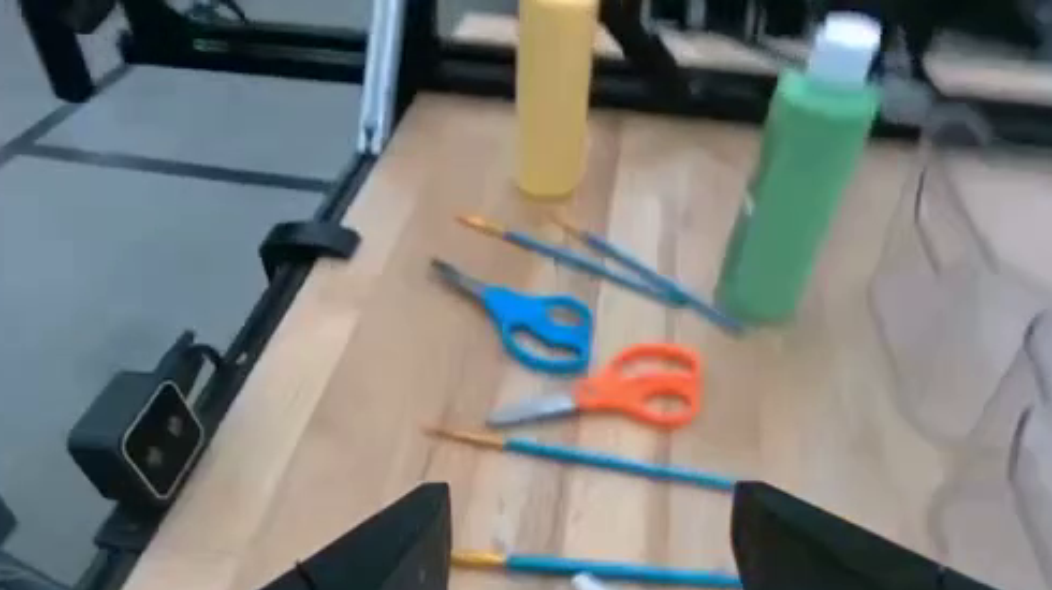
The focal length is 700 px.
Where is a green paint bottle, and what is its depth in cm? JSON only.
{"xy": [823, 110], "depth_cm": 32.4}
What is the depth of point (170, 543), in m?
0.309
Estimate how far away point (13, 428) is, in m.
1.347
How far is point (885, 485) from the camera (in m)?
0.343
